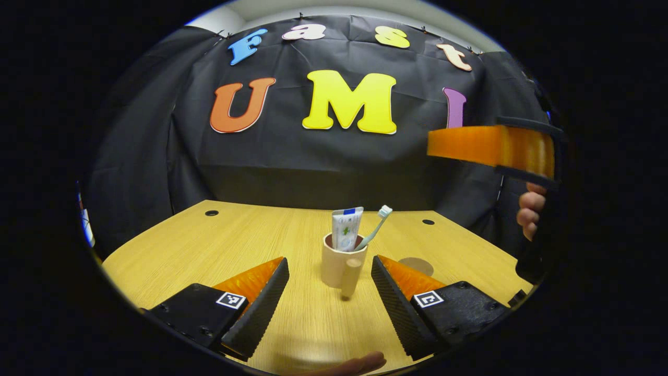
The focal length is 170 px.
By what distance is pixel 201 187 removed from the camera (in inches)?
22.68

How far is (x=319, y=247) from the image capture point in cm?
37.0

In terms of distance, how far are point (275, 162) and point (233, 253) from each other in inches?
14.99

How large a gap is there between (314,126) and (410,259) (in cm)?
54.6

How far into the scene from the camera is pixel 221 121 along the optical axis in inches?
19.80

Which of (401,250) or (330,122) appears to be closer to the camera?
(401,250)

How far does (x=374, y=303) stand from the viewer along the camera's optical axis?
20.4cm

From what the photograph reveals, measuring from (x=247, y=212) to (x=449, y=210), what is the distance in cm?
83.1

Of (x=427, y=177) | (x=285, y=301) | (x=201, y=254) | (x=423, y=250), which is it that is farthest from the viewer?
(x=427, y=177)

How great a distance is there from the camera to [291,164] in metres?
0.564

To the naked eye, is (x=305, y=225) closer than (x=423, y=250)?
No

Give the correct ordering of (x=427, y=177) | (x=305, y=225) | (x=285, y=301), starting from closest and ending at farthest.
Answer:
(x=285, y=301) < (x=305, y=225) < (x=427, y=177)

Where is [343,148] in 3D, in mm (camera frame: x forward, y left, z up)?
(562, -38, 173)

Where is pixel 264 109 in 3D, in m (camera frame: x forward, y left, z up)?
(0.517, 0.253, 0.349)

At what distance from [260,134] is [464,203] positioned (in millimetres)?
908

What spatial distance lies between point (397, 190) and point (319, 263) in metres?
0.460

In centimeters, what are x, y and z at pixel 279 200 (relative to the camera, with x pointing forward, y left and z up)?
(60.7, 19.7, -3.4)

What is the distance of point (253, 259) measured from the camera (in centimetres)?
28.8

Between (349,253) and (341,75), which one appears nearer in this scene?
(349,253)

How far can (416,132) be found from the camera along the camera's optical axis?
0.554 metres

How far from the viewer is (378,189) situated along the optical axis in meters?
0.617

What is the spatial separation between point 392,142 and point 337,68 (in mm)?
414

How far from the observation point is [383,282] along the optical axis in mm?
108
